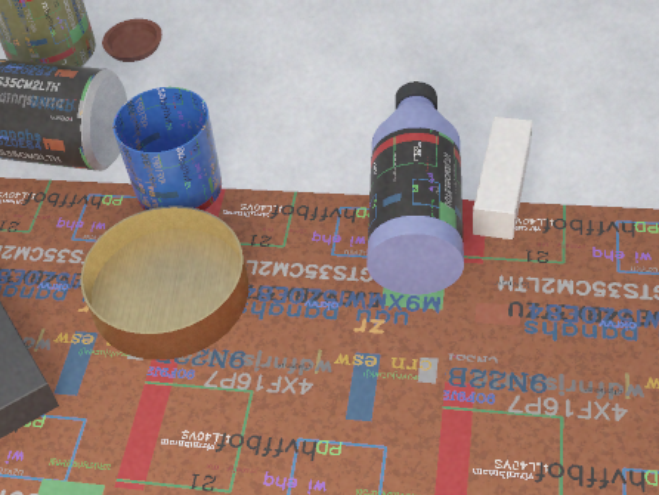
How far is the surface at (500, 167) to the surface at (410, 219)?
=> About 4.0 in.
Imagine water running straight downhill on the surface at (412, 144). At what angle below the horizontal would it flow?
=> About 2°.
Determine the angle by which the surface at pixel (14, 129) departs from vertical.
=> About 25°.
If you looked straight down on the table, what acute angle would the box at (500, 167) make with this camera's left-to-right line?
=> About 76°.
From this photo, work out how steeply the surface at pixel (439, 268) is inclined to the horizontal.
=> About 90°.
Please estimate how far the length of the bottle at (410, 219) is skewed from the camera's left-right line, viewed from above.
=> About 87°.
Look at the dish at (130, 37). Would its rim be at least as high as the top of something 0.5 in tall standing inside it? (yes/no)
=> No.
